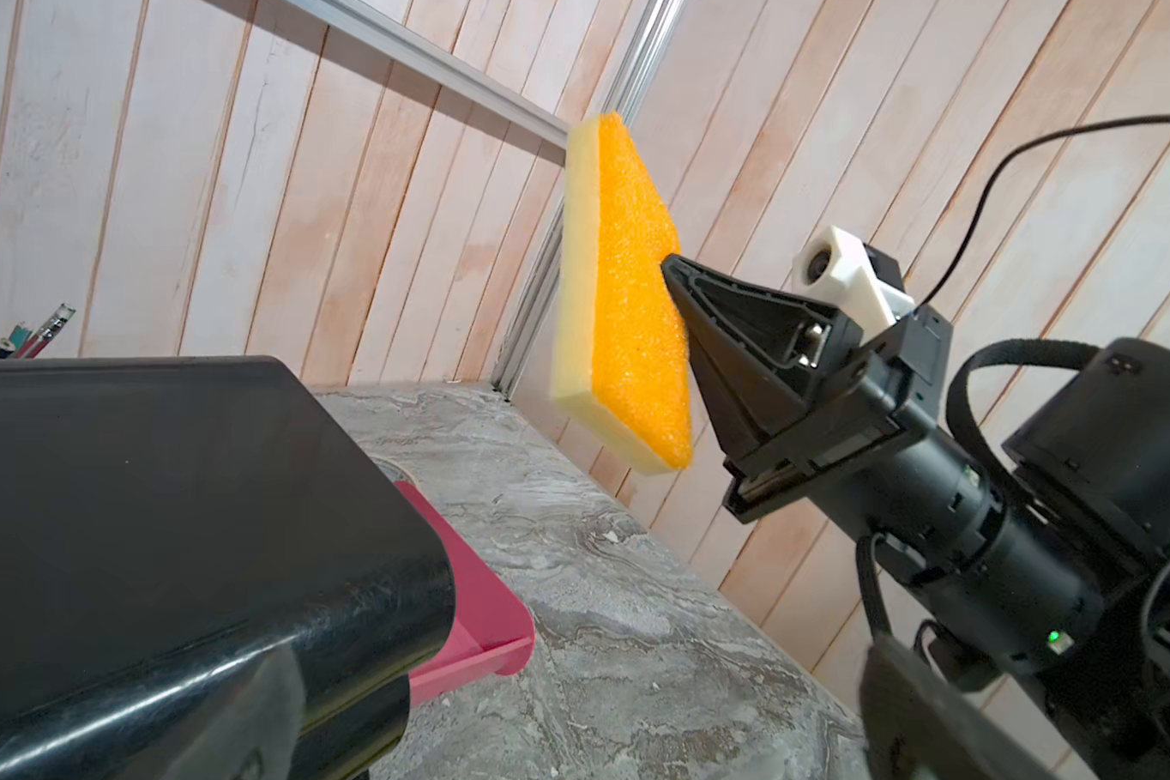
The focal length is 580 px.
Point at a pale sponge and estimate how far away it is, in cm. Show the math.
Location: (623, 342)
Endpoints: (605, 115), (625, 460)
Apparent size = √((625 - 605)² + (460 - 115)²) = 346 px
Real size ≈ 11.6 cm
Depth = focal length × real size / apparent size = 580 × 11.6 / 346 = 19.4 cm
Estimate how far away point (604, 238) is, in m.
0.187
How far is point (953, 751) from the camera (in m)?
0.072
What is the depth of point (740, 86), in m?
0.753
